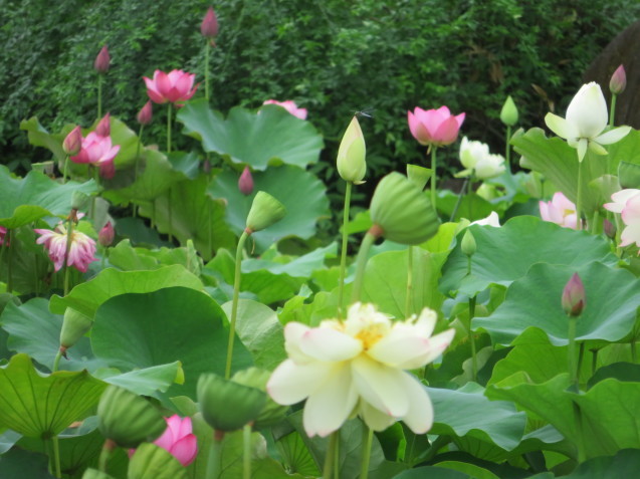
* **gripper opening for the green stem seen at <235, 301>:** 0.01 meters
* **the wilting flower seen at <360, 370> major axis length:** 0.21 meters
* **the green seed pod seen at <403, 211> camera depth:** 1.64 meters
